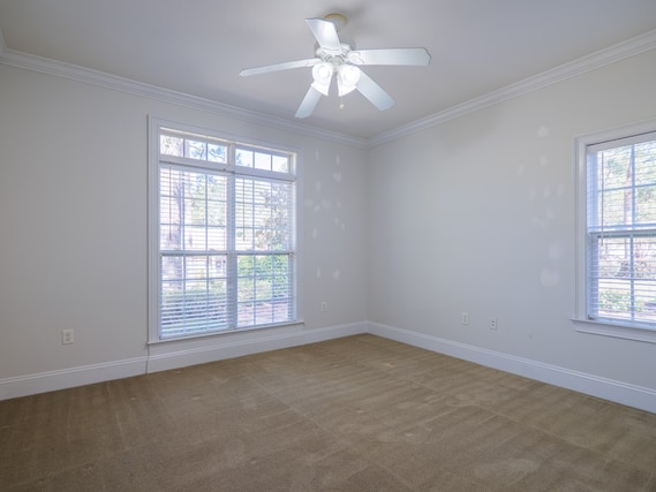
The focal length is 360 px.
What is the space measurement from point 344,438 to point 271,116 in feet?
10.9

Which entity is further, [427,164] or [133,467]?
[427,164]

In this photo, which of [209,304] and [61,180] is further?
[209,304]

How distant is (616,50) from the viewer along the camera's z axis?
273cm

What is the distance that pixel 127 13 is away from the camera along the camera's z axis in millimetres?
2307

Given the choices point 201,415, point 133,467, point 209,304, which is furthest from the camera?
point 209,304

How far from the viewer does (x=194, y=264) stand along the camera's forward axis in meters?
3.63

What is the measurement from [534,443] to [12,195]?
4.07 meters

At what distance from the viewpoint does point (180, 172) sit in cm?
357

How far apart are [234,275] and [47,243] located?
5.40 ft

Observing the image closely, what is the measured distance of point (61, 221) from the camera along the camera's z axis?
296cm

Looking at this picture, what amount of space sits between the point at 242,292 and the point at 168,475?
223 centimetres

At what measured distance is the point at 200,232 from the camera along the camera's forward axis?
12.0 feet

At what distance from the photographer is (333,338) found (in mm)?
4673

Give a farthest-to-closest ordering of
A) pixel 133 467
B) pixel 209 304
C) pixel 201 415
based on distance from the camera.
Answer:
pixel 209 304 → pixel 201 415 → pixel 133 467

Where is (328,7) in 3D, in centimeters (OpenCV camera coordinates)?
(0, -148, 224)

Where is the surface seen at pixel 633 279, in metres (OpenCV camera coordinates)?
(2.29, 0.25, 2.75)

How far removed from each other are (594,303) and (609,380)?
0.59 metres

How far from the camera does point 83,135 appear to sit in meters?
3.06

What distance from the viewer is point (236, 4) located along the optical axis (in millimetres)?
2226

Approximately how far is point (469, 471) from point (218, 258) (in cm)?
287

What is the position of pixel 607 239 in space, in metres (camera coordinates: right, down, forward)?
(2.20, -0.05, 2.88)

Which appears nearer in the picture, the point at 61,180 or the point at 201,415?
the point at 201,415
